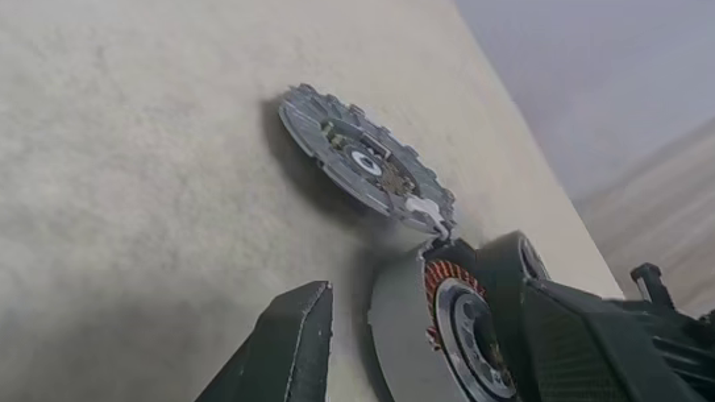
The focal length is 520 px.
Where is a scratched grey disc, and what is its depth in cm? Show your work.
Pixel: (379, 170)
Edge pixels: (283, 98), (454, 226)
Apparent size = √((454 − 283)² + (226 − 98)²) = 214 px
Real size ≈ 8.1 cm
Distance from the camera = focal length × real size ÷ apparent size = 520 × 8.1 ÷ 214 = 19.7 cm
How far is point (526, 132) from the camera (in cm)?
59.9
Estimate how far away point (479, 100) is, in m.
0.480
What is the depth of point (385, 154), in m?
0.228
